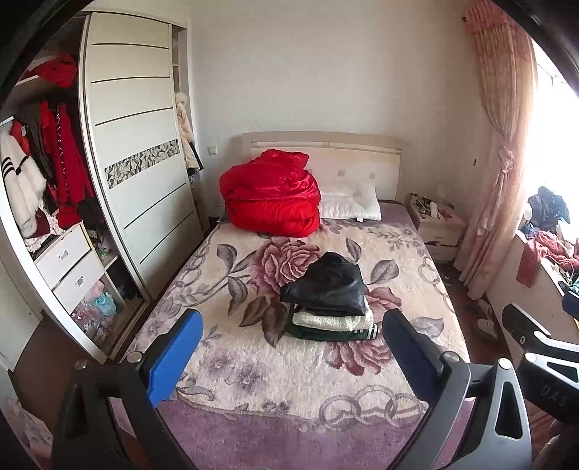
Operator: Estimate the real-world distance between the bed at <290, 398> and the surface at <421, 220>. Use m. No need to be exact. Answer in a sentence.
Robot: It's about 1.5 metres.
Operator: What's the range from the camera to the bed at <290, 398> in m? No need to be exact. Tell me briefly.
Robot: Roughly 0.5 metres.
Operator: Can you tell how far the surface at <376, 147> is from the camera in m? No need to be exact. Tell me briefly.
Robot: 1.5 metres.
